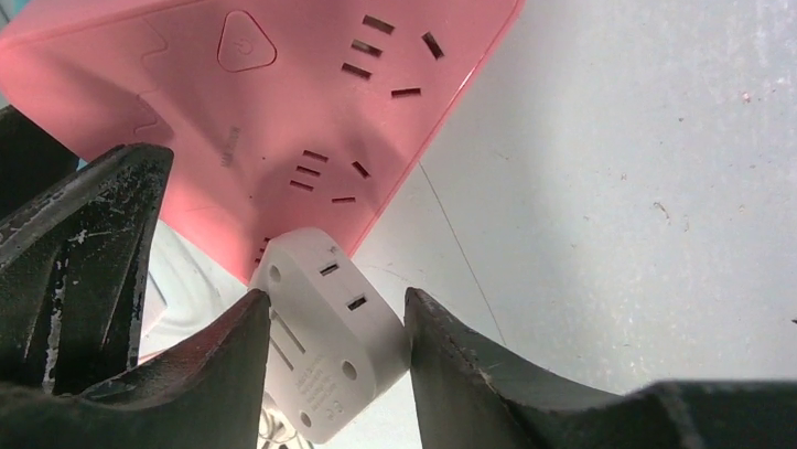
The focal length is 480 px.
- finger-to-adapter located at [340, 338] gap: 2.4 cm
